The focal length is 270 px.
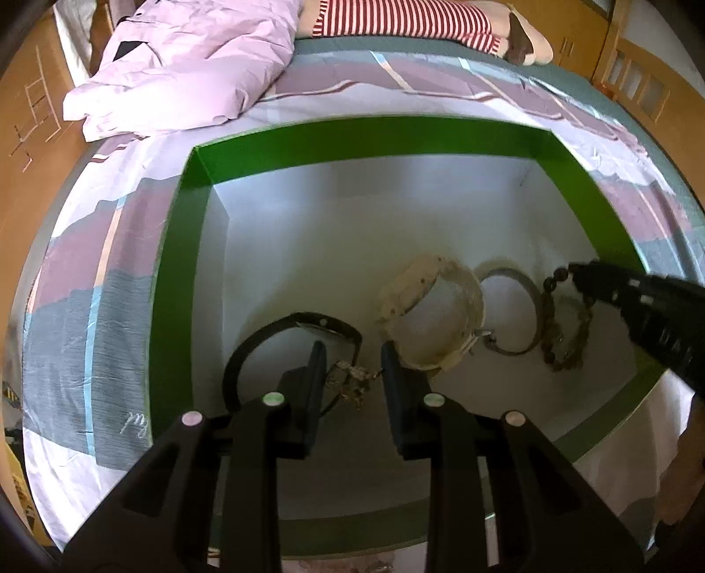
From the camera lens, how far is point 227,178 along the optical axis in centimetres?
16.1

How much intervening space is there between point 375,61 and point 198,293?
48.8cm

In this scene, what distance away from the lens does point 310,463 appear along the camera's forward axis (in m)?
0.121

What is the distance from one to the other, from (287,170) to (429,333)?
0.459 feet

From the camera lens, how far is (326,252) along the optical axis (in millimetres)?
181

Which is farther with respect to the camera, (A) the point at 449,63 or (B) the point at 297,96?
(A) the point at 449,63

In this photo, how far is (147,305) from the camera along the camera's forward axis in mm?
163

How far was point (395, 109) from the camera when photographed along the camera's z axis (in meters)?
0.276

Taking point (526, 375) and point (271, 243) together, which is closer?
point (526, 375)

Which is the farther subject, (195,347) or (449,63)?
(449,63)

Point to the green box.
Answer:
[176, 282]

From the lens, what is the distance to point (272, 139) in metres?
0.146

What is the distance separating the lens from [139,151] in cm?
26.5

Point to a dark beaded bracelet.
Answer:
(550, 325)

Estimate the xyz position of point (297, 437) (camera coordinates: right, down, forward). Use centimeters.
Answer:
(-1.6, 4.5, 6.7)

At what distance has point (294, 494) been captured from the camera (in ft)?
0.366

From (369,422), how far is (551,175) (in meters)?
0.235

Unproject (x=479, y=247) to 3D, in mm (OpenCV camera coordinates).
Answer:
(94, -25, 184)

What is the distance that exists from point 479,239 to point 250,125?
0.278 metres
